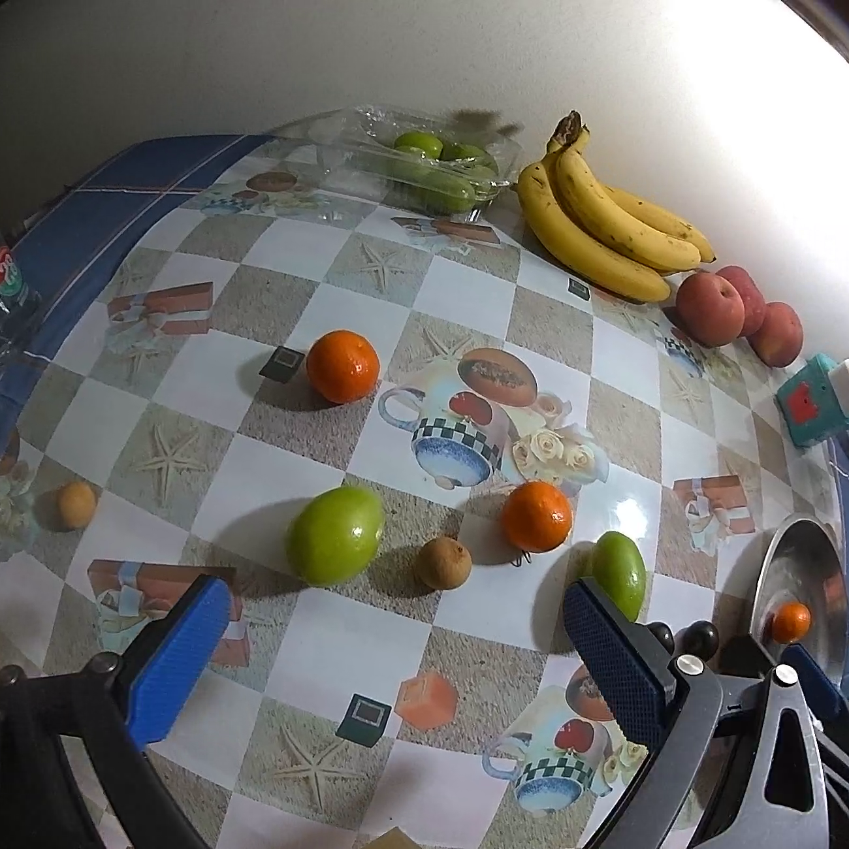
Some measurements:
Which is shorter in length in real life, the large green fruit seen at (337, 531) or the small brown fruit seen at (442, 564)?
=> small brown fruit
If the small brown fruit seen at (442, 564) marks the destination, how far should the large green fruit seen at (337, 531) travel left/right, up/down and forward/back as the camera sees it? Use centimetres. Count left and down and forward as positive.
=> -4.5, 1.7, 1.1
